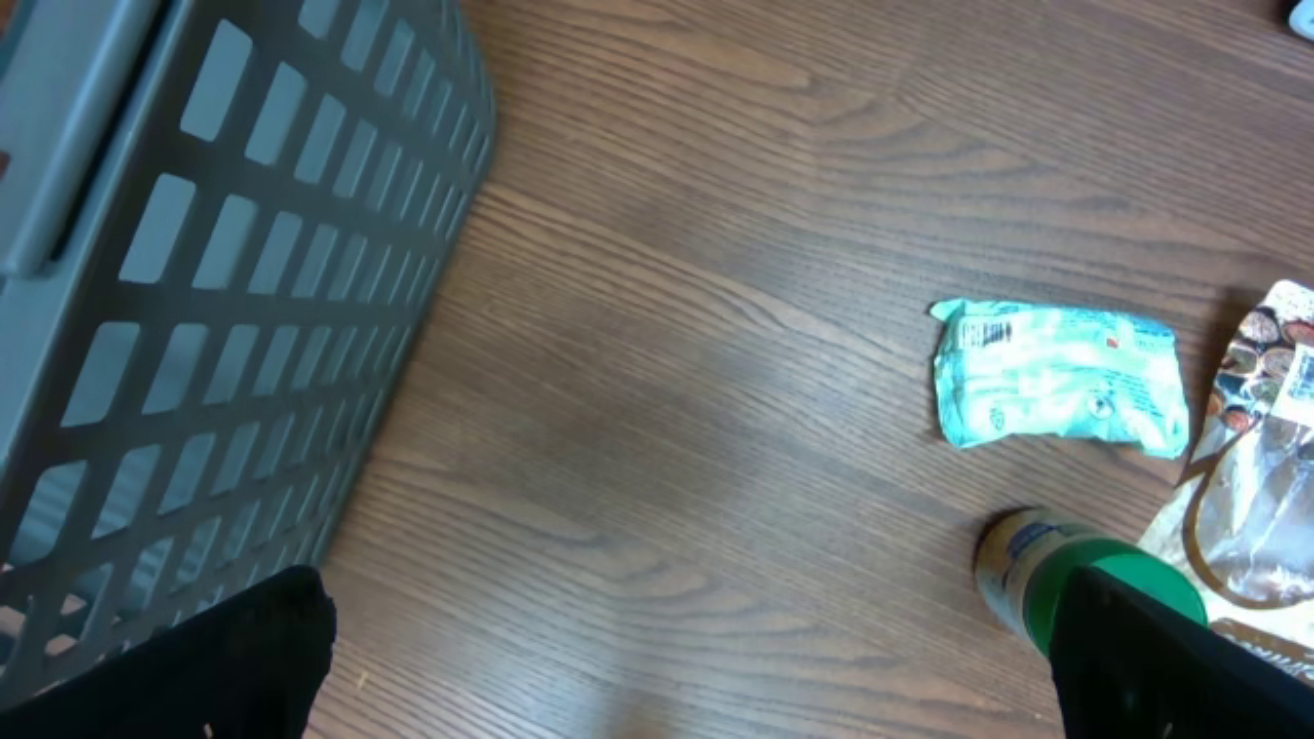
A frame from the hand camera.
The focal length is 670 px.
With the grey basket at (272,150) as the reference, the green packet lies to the right in the picture.
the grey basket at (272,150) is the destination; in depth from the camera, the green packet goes closer
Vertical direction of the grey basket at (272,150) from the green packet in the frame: up
